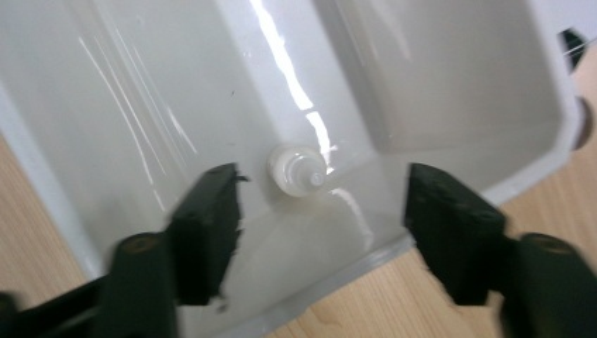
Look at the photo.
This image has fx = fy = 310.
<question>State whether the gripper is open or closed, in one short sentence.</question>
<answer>The gripper is open.</answer>
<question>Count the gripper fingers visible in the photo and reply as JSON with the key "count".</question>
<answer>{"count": 2}</answer>
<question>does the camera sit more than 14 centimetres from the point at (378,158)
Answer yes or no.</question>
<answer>Yes.</answer>
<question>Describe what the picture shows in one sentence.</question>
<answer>A small, round, whitish plastic piece lies in a glossy light grey bin on a wood-grain surface, with two dark gripper fingers in the foreground.</answer>
